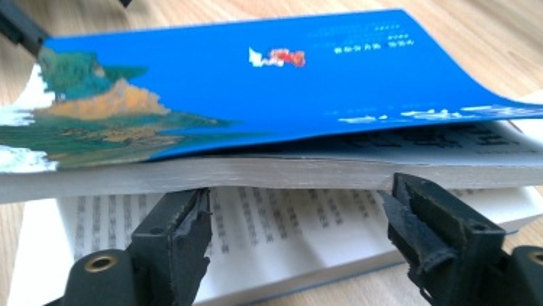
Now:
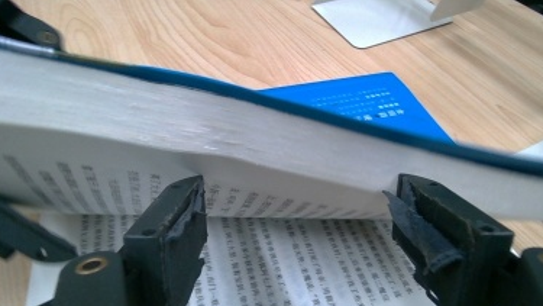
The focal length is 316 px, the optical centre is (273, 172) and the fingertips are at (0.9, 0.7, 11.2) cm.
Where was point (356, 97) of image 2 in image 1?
[365, 29]
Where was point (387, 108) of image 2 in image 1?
[396, 38]
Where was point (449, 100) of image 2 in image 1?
[459, 46]
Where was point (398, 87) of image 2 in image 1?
[410, 24]
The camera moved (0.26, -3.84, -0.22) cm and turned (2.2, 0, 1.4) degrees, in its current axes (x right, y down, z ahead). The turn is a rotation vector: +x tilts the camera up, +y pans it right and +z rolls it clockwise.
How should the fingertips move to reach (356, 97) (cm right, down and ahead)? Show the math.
Match in image 1: (365, 29)
Lens distortion: small
Corrected for the turn = (365, 29) rotated by (-2.2, 0, -1.4) degrees = (360, 41)
Shift in y = 41 - 97 = -56 px
Pixels from centre = 41 - 172 = -131 px
Depth = (focal length × move down - pixels from centre × move ahead) / shift = (316 × (-3.84) - (-131) × (-0.22)) / (-56) = (-1213.44 - 28.82) / (-56) = -1242.26 / (-56) = 22.2 cm
Right of the camera = (x - centre x) × depth / focal length = (356 - 273) × 22.2 / 316 = 5.8 cm
Down from the camera = (y - centre y) × depth / focal length = (97 - 172) × 22.2 / 316 = -5.3 cm
Offset = (right, down, depth) - fingertips = (5.8, -5.3, 22.2) - (0.9, 0.7, 11.2) = (4.9, -6.0, 11.0) cm
Would the fingertips close on that exact spot? no
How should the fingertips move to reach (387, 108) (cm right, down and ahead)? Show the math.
Match in image 1: (396, 38)
Lens distortion: small
Corrected for the turn = (396, 38) rotated by (-2.2, 0, -1.4) degrees = (391, 49)
Shift in y = 49 - 108 = -59 px
Pixels from centre = 49 - 172 = -123 px
Depth = (focal length × move down - pixels from centre × move ahead) / shift = (316 × (-3.84) - (-123) × (-0.22)) / (-59) = (-1213.44 - 27.06) / (-59) = -1240.5 / (-59) = 21.0 cm
Right of the camera = (x - centre x) × depth / focal length = (387 - 273) × 21.0 / 316 = 7.6 cm
Down from the camera = (y - centre y) × depth / focal length = (108 - 172) × 21.0 / 316 = -4.3 cm
Offset = (right, down, depth) - fingertips = (7.6, -4.3, 21.0) - (0.9, 0.7, 11.2) = (6.7, -5.0, 9.8) cm
Would the fingertips close on that exact spot? no
